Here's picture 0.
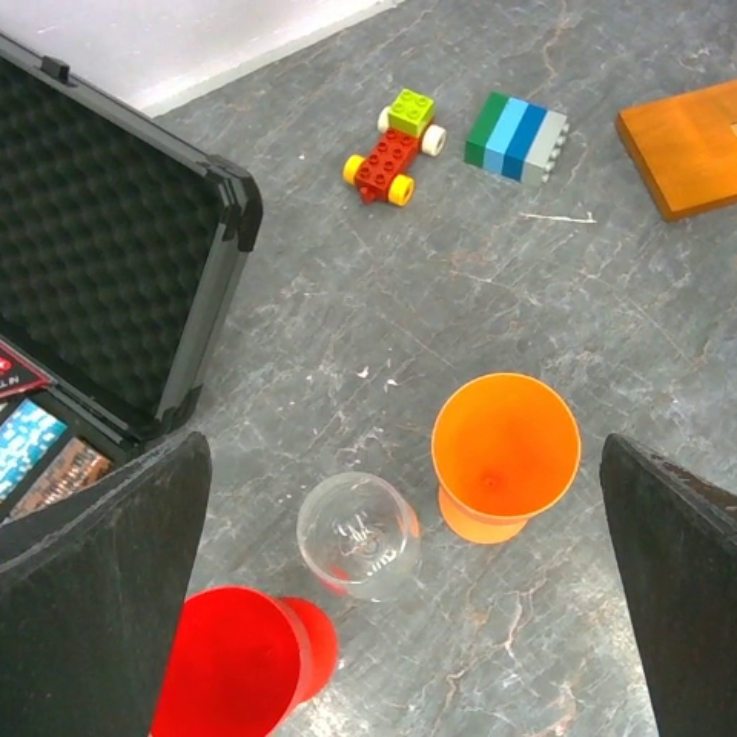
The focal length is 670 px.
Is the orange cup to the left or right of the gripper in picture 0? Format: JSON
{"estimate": "right"}

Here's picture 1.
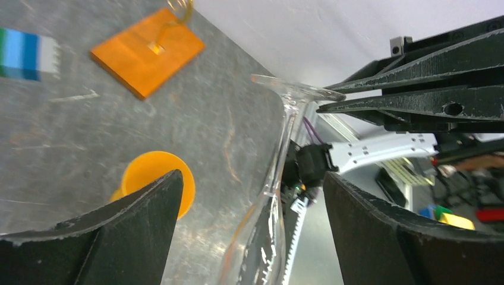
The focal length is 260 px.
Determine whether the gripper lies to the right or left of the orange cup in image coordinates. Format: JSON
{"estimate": "right"}

